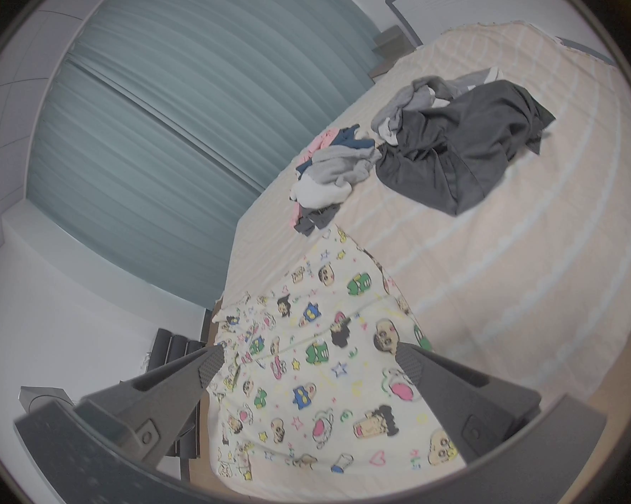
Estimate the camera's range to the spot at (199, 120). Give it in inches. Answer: 39.8
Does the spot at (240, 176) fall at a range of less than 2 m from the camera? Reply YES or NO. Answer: YES
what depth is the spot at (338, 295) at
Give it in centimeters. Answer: 33.7
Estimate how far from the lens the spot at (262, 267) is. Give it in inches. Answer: 25.3
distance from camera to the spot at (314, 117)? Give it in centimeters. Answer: 123.7
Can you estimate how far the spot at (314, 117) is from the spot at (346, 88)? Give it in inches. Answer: 14.3
